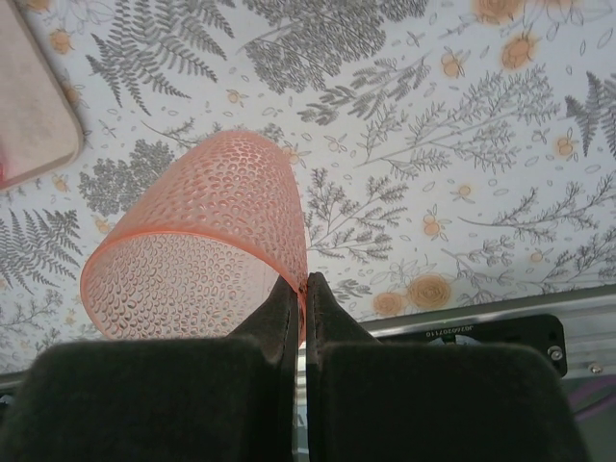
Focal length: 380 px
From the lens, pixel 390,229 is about 13 in away.
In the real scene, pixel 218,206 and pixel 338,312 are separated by 2 in, point to point.
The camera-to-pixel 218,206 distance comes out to 5 in.
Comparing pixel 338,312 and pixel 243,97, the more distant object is pixel 243,97.
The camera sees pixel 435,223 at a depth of 13 in.
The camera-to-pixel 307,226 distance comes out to 14 in.
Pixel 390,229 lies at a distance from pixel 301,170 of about 4 in.
